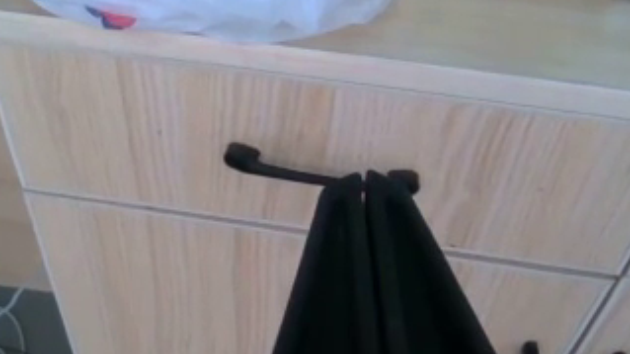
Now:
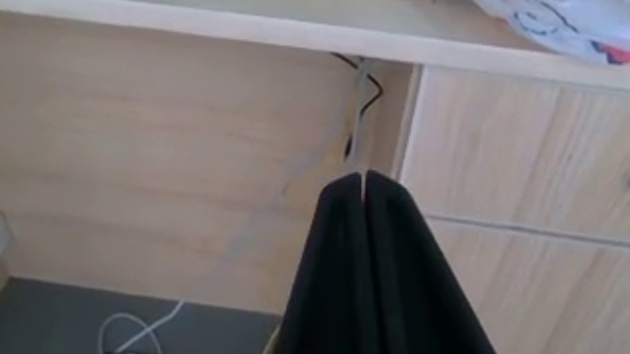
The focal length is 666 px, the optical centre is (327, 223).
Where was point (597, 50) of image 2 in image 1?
[93, 15]
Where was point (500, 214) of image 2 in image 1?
[125, 193]
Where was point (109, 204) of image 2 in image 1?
out of view
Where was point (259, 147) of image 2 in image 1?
hidden
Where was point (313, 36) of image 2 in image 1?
out of view
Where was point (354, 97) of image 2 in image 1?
hidden
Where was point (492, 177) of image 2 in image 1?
[98, 153]
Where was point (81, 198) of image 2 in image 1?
out of view
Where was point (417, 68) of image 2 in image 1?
out of view
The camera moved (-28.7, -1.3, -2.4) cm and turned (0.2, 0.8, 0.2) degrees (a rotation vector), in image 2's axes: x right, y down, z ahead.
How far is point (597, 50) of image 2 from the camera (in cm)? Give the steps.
In image 1: (93, 15)
Lens distortion: small
Without the rotation = (93, 15) rotated by (-0.2, -0.8, -0.2) degrees = (82, 17)
Disparity in x = 82 - 597 = -515 px
Pixels from centre = 82 - 327 = -245 px
Depth = (focal length * move right - pixels from centre * move ahead) / disparity = (666 * (-28.7) - (-245) * (-2.4)) / (-515) = (-19114.2 - 588) / (-515) = -19702.2 / (-515) = 38.3 cm
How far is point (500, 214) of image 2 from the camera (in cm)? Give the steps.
In image 1: (125, 193)
Lens distortion: small
Without the rotation = (125, 193) rotated by (-0.2, -0.8, -0.2) degrees = (115, 196)
Disparity in x = 115 - 500 = -385 px
Pixels from centre = 115 - 327 = -212 px
Depth = (focal length * move right - pixels from centre * move ahead) / disparity = (666 * (-28.7) - (-212) * (-2.4)) / (-385) = (-19114.2 - 508.8) / (-385) = -19623 / (-385) = 51.0 cm
